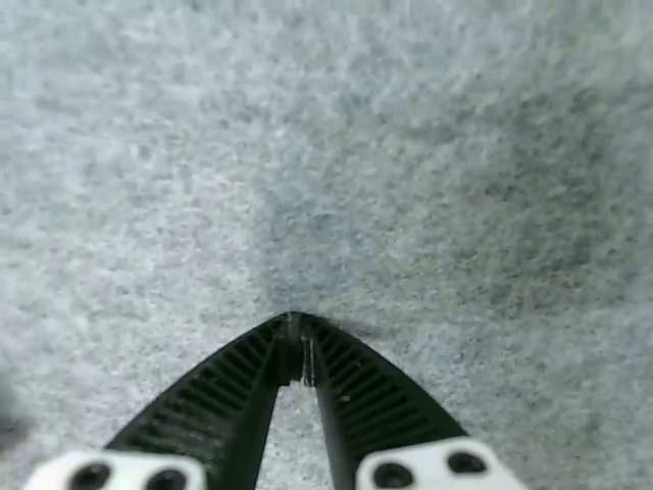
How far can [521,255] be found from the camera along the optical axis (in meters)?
0.10

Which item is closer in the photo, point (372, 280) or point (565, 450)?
point (372, 280)

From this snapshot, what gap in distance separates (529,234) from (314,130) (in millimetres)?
52

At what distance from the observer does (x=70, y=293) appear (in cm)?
11.3

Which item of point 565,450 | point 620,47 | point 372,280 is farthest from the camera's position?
point 565,450

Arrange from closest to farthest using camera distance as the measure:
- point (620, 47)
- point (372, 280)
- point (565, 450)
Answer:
point (620, 47) < point (372, 280) < point (565, 450)

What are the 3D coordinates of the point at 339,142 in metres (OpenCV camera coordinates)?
(0.005, -0.020, 0.094)

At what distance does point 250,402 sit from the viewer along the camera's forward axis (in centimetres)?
9.2

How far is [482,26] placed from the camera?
8.3 cm

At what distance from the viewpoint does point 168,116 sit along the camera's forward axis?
0.303 feet

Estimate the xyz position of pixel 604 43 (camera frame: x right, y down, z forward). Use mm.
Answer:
(52, -35, 84)

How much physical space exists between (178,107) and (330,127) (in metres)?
0.03

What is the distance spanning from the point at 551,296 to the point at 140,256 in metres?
0.10

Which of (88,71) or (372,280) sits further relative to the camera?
(372,280)

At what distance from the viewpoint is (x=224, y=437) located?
83 millimetres

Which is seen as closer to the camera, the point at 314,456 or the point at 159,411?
the point at 159,411

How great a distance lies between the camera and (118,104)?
9.2 centimetres

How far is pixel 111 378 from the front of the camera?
0.415 ft

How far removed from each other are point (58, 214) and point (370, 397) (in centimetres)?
7.8

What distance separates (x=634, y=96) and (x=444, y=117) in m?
0.04

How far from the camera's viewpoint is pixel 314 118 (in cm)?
9.2

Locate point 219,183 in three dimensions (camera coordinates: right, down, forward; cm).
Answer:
(-2.0, -1.2, 9.9)

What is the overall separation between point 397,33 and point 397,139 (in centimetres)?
1.9
